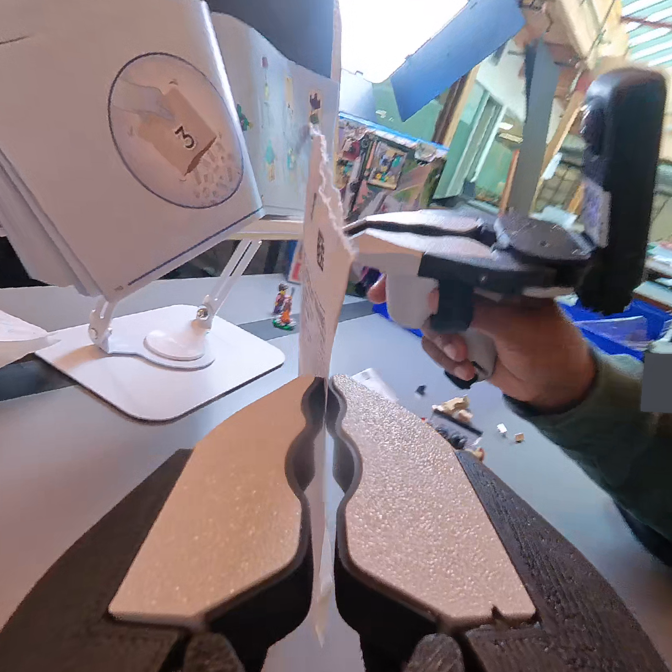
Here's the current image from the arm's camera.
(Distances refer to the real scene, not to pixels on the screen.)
What's the as-the-crow-flies distance from the point at <68, 599> to the point at <346, 277>? around 8.3 centimeters
Estimate the distance that separates the point at <259, 294> and the point at <54, 100>. around 47.6 centimeters
In this picture, how far from the camera is the point at <68, 599>? around 5.8 centimeters
What depth does the camera see the point at <346, 277> at? around 10.8 centimeters
